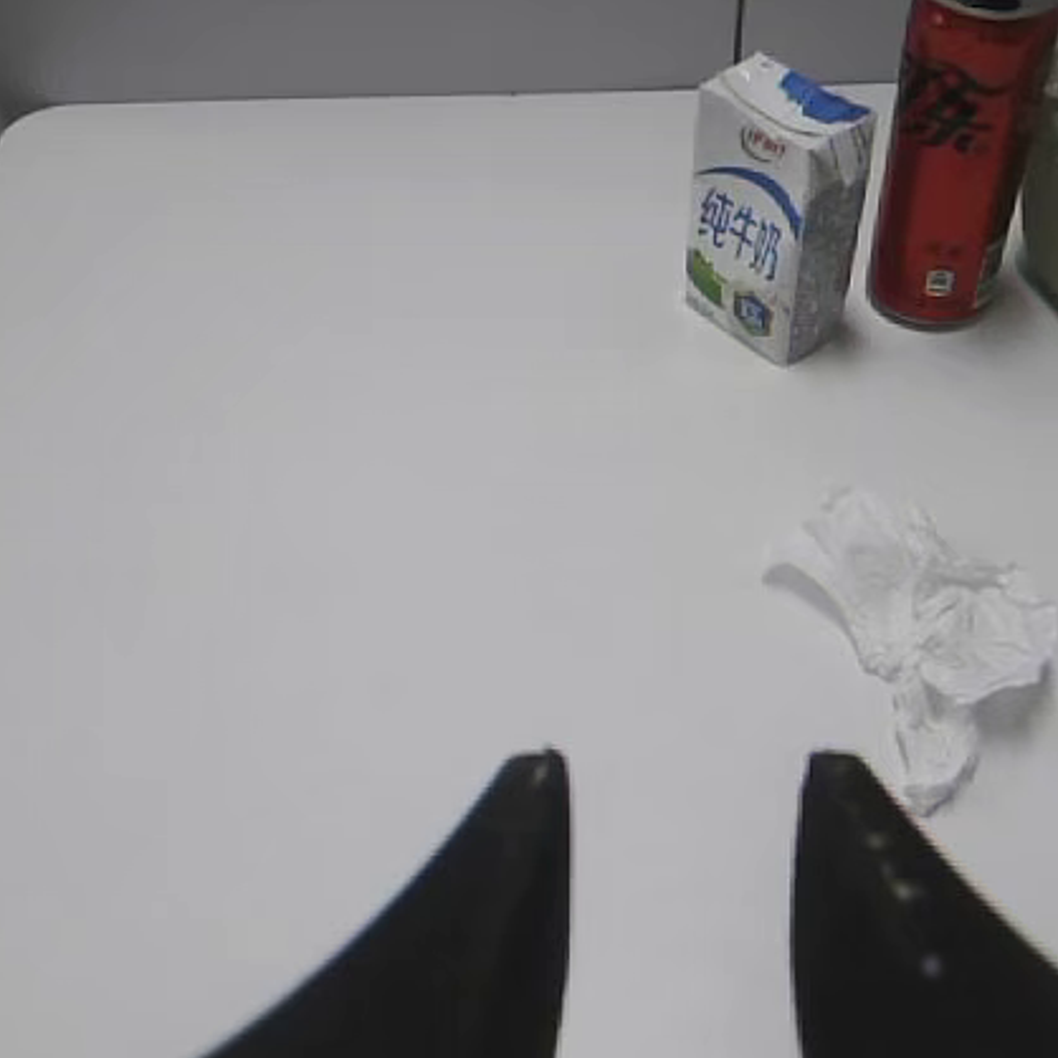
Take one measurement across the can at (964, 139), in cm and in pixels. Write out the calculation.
Real span ≈ 5.5 cm
Opposite edges: (891, 122), (1026, 154)
Apparent span = √((1026 - 891)² + (154 - 122)²) = 139 px
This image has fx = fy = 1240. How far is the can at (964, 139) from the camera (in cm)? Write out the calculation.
Distance from the camera = focal length · real span / apparent span = 1240 · 5.5 / 139 = 49.1 cm
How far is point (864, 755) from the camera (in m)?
0.410
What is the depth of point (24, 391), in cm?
52.5
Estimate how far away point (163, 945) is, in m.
0.363
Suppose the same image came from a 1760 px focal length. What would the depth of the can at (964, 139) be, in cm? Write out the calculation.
Distance from the camera = focal length · real span / apparent span = 1760 · 5.5 / 139 = 69.6 cm
